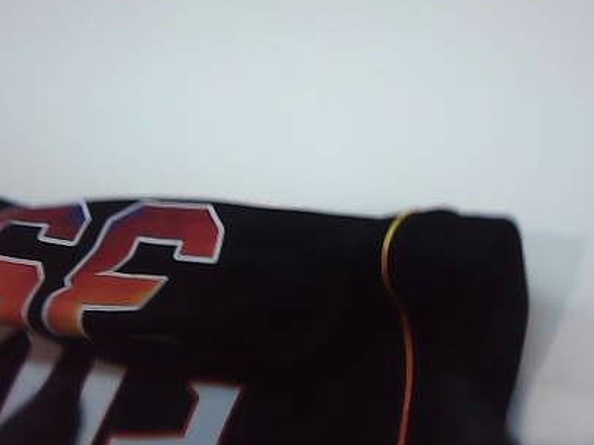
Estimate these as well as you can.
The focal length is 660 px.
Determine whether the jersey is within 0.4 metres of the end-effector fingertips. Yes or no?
yes
